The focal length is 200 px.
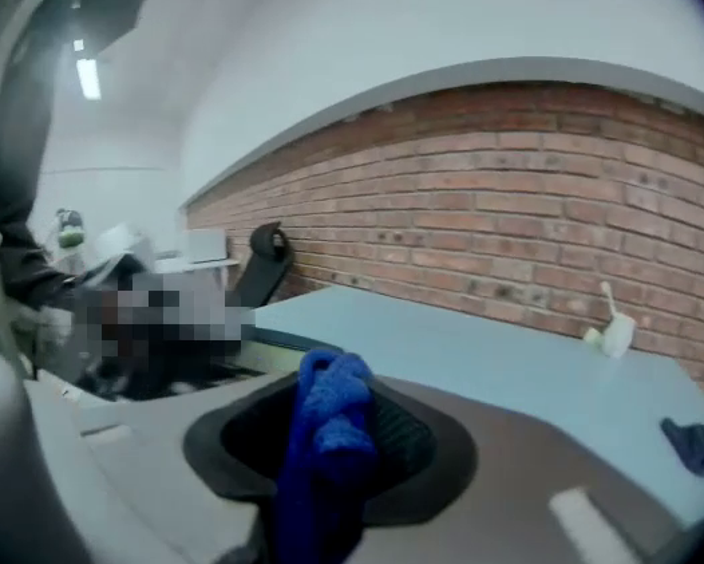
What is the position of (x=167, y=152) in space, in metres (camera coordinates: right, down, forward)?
(-2.808, -2.006, 2.043)

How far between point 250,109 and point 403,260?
120.3 cm

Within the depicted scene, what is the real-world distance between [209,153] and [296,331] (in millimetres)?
1852

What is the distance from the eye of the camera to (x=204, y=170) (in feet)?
4.702

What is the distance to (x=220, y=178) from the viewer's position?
1.344 metres

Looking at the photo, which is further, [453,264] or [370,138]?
[370,138]

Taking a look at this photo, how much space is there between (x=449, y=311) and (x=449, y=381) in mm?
323

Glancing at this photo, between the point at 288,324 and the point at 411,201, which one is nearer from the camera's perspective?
the point at 288,324

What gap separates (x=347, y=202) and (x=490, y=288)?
580 mm

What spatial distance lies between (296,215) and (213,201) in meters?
1.429

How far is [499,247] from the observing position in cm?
49.1

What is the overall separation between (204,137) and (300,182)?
1552 millimetres

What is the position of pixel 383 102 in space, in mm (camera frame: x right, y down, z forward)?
(118, -601, 542)

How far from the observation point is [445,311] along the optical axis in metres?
0.596

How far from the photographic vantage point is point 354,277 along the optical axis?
80.3 cm

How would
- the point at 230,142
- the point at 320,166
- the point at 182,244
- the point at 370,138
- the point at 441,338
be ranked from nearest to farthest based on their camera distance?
the point at 441,338
the point at 370,138
the point at 320,166
the point at 230,142
the point at 182,244

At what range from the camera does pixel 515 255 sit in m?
0.469

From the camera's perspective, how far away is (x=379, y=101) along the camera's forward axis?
53.4cm

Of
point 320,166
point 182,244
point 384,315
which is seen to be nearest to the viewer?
point 384,315

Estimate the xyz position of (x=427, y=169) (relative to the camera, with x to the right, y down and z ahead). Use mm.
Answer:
(240, -346, 564)

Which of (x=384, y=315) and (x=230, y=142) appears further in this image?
(x=230, y=142)

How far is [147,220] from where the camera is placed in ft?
7.018

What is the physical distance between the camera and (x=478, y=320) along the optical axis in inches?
21.00
